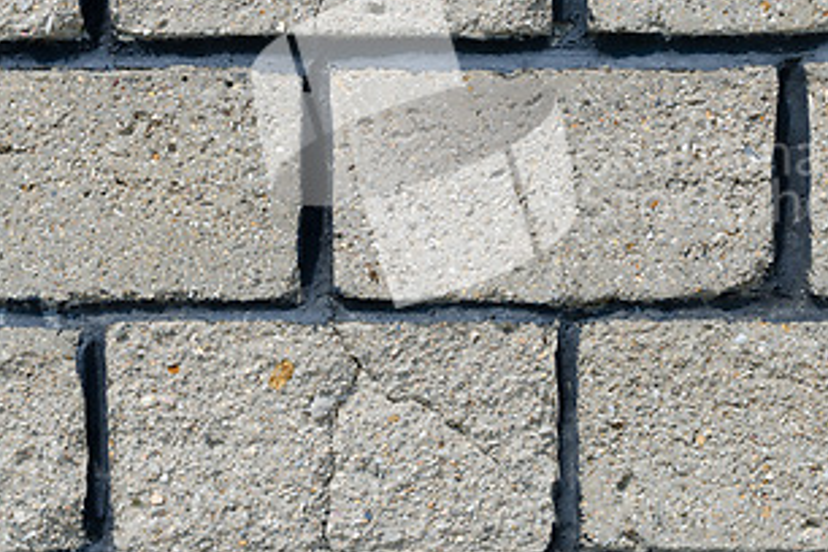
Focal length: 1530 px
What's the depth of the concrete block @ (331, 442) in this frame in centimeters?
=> Approx. 133 centimeters
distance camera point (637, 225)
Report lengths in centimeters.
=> Approx. 131 centimeters
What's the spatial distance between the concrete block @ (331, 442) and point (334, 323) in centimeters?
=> Approx. 10 centimeters
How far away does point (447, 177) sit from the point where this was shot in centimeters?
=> Approx. 131 centimeters
